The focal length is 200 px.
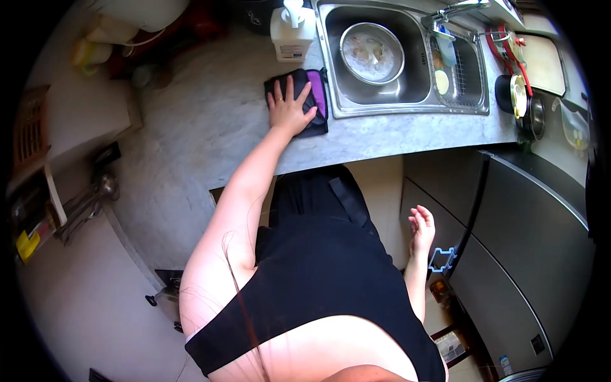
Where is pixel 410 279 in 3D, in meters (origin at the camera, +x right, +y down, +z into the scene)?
(0.271, 0.207, 0.401)

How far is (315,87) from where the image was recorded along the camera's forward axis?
0.468m

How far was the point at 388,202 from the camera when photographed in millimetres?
2072

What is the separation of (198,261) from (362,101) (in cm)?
79.5

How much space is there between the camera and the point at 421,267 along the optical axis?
398 mm

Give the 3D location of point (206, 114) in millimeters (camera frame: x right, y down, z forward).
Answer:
(-288, -248, 500)

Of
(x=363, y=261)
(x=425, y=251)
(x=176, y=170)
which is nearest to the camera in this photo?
(x=363, y=261)

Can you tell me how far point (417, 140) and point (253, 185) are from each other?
56.0 cm

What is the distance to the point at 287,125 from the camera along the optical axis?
471 millimetres

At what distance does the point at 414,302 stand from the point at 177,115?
863 mm

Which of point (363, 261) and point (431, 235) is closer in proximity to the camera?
point (363, 261)

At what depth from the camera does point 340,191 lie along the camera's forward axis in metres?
0.512

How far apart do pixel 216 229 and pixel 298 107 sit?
381 mm

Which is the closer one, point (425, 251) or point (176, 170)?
point (425, 251)

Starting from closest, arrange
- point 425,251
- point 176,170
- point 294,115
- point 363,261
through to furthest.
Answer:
point 363,261 < point 425,251 < point 294,115 < point 176,170

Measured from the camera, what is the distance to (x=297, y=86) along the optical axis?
1.519ft

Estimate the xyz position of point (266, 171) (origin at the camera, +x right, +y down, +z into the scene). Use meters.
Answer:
(-0.075, -0.053, 0.405)

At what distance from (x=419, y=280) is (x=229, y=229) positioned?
1.466ft

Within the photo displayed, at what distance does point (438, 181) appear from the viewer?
1328 millimetres

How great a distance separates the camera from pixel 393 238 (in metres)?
1.718

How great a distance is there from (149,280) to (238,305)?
1170 millimetres

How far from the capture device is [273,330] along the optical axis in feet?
0.505
